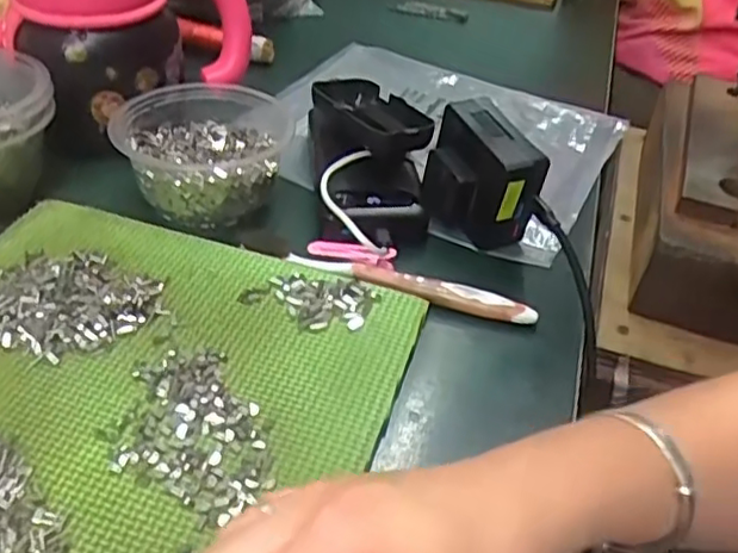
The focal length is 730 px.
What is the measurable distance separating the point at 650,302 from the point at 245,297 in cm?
25.1

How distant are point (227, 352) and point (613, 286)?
0.263m

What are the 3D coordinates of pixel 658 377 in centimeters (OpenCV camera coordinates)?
(17.4, 6.0, 43.7)

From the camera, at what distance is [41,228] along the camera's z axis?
0.458 m

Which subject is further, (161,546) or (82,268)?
(82,268)

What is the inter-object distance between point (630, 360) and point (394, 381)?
6.09 inches

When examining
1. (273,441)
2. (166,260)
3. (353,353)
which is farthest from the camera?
(166,260)

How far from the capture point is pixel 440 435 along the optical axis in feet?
1.209

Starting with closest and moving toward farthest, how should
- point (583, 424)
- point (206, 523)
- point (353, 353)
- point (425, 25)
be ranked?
point (583, 424)
point (206, 523)
point (353, 353)
point (425, 25)

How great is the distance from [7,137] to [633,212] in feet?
1.445

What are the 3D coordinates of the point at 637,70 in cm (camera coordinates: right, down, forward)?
(37.5, -28.8, 102.1)

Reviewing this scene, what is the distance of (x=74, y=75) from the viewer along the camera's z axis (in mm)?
521

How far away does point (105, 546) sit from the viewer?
11.71 inches

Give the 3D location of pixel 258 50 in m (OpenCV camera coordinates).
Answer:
(-0.108, -0.219, 0.708)

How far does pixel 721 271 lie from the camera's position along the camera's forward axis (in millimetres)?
425

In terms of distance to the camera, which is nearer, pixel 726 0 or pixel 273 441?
pixel 273 441

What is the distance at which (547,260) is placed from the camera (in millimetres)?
478

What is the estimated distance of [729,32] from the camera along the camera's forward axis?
96.9cm

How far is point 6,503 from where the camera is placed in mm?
306

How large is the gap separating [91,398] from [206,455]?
7.1cm

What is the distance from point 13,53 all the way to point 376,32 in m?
0.525

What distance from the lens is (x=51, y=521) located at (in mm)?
301

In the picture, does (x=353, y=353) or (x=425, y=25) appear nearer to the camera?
(x=353, y=353)
